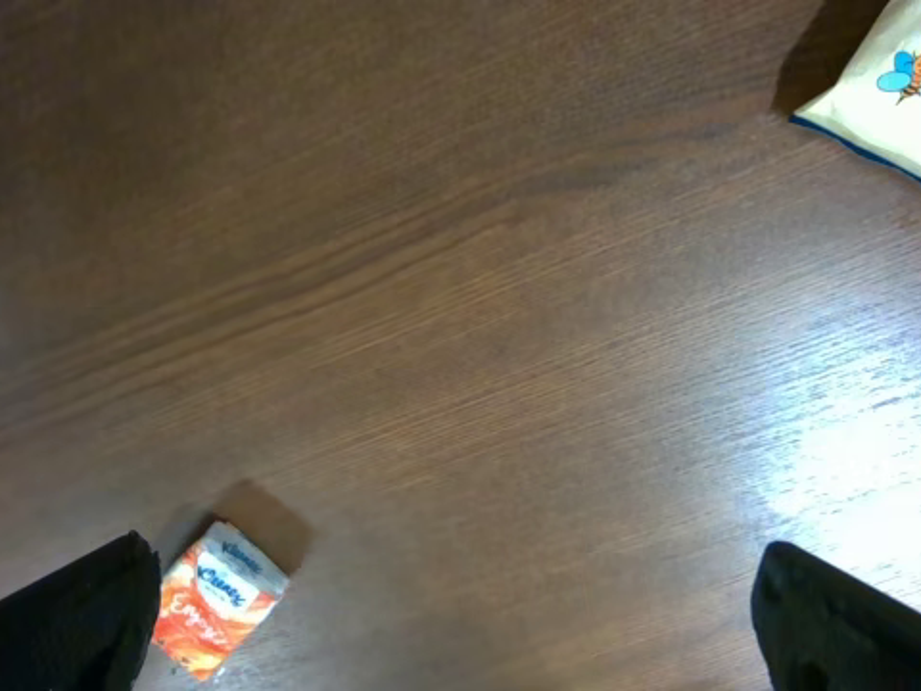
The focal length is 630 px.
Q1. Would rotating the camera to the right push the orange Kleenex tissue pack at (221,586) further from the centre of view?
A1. yes

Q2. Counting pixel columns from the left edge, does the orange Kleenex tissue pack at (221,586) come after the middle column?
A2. no

